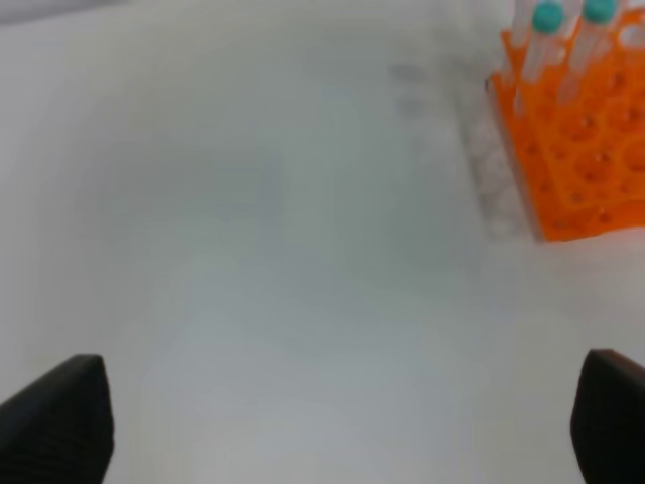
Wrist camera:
From this vantage point, how far off is point 258,158? Roughly 53.0 cm.
Does point 428,201 lie farther from the camera than point 335,419? Answer yes or no. Yes.
How far does point 104,248 lie from the point of view of this shot? Roughly 50.1 cm.
Please compute the straight-line distance between point 292,119 and point 258,158. Roughly 5.1 cm.
How far into the scene is point 292,119, counting from the camera? Roughly 54.9 cm.
